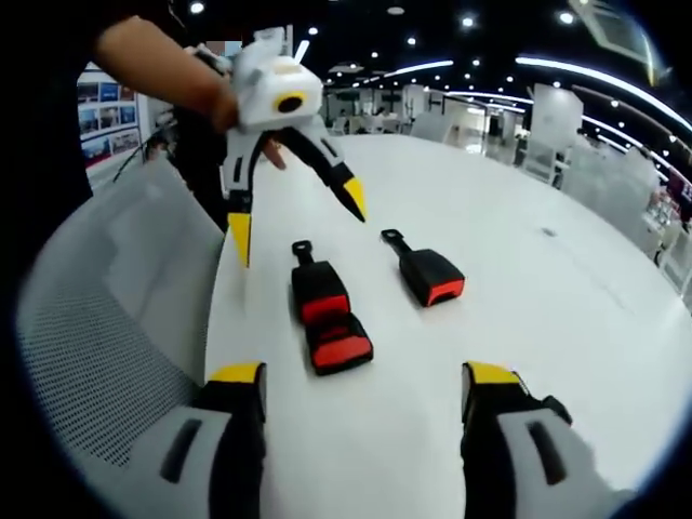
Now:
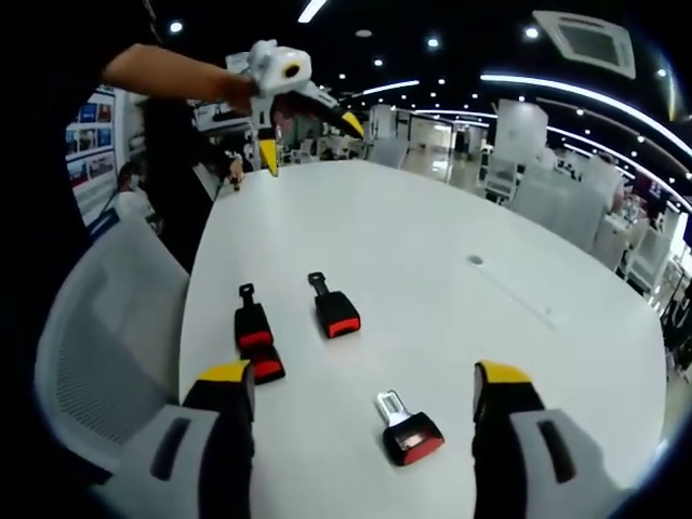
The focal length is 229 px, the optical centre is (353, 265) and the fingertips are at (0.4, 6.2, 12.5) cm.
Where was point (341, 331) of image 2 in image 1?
[442, 296]
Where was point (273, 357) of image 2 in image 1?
[355, 330]
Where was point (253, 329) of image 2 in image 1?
[321, 293]
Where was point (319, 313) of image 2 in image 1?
[408, 274]
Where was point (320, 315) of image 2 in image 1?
[411, 276]
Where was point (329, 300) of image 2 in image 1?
[421, 256]
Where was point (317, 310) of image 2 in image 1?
[403, 271]
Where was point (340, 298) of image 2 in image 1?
[434, 257]
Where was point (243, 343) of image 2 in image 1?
[307, 312]
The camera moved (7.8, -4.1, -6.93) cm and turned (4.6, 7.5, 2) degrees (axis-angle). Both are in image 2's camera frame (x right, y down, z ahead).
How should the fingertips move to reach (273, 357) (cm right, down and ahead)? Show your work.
Same point in image 1: (355, 330)
Lens distortion: too large to triangulate
Depth by eye ≈ 23.9 cm
Right of the camera ≈ -9.4 cm
Down from the camera ≈ 10.7 cm
From the fingertips = (right, down, depth) − fingertips = (-9.4, 10.7, 23.9) − (0.4, 6.2, 12.5) = (-9.8, 4.5, 11.4) cm
Between the fingers? no
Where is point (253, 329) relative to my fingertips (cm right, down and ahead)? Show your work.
Same point in image 1: (321, 293)
Lens distortion: too large to triangulate
Depth by eye ≈ 27.0 cm
Right of the camera ≈ -13.1 cm
Down from the camera ≈ 8.4 cm
From the fingertips = (right, down, depth) − fingertips = (-13.1, 8.4, 27.0) − (0.4, 6.2, 12.5) = (-13.5, 2.2, 14.5) cm
Between the fingers? no
